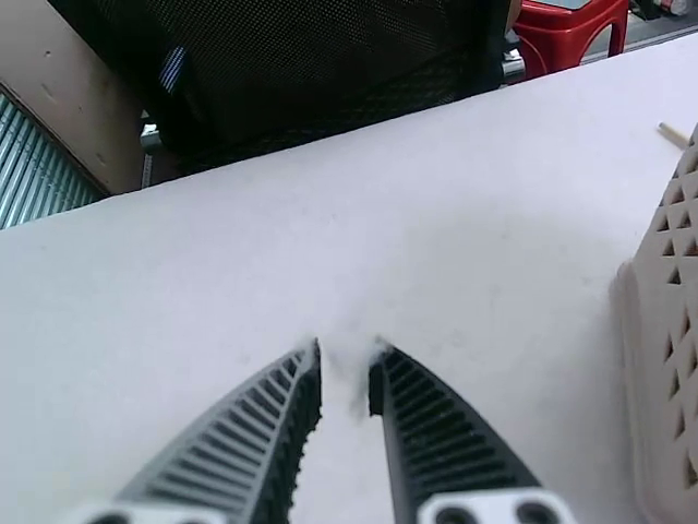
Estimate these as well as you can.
From the camera's point of view, which is nearer: the spot at column 237, row 56 or the spot at column 266, row 226? Answer in a sentence.
The spot at column 266, row 226 sits closer.
quick check: the spot at column 681, row 382 or the spot at column 208, row 333 closer to cam? Tell me briefly.
the spot at column 681, row 382
Relative to the camera, is the spot at column 684, row 368 farther off than the spot at column 253, row 162? (Y/N)
N
The spot at column 266, row 226 is how far from the spot at column 684, row 368? Tell me briefly.
Straight line: 25.5cm.
Where along the depth axis is the spot at column 377, row 221, counting from the camera? Tell me briefly.
Estimated at 33.0cm.
Kindly provide the distance between the spot at column 377, row 221 and the spot at column 208, row 333. Tell me briefly.
Just about 13.0cm.
Give the 3D distance separating the spot at column 237, row 56 and the spot at column 253, row 162. Answer in a sentence.
They're about 21.9cm apart.
